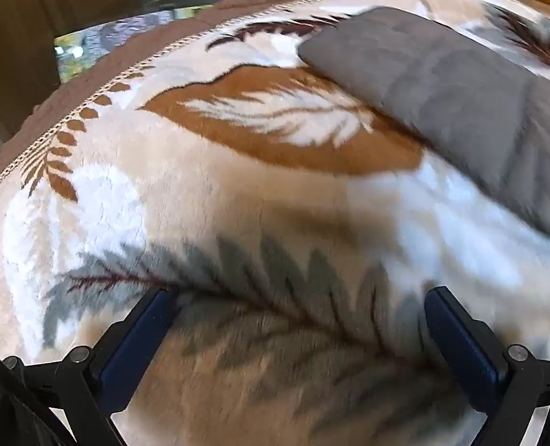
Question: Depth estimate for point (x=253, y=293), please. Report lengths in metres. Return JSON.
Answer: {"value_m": 0.102}

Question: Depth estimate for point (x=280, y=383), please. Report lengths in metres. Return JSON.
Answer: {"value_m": 0.088}

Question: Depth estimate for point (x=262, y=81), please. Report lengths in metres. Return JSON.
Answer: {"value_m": 0.157}

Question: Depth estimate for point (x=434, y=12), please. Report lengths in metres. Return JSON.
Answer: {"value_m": 0.208}

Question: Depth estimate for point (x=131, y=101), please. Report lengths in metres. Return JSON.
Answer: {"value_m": 0.163}

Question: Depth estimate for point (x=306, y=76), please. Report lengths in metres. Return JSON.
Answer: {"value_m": 0.157}

